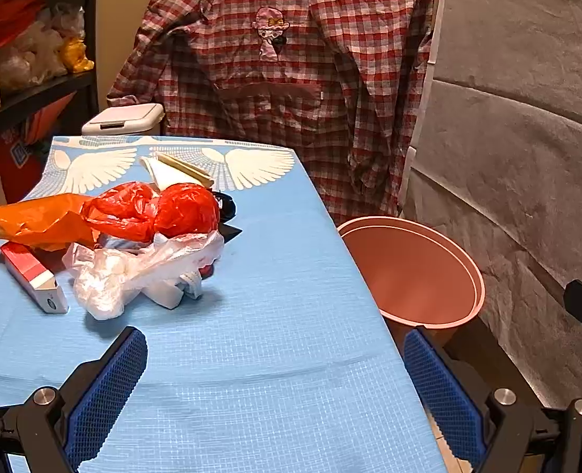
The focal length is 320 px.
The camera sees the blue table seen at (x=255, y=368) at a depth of 227 mm.
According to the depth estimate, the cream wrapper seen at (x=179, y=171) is 385 mm from the camera.
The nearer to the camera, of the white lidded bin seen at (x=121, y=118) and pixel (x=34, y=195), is pixel (x=34, y=195).
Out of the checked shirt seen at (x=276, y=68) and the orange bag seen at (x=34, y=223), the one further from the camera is the checked shirt.
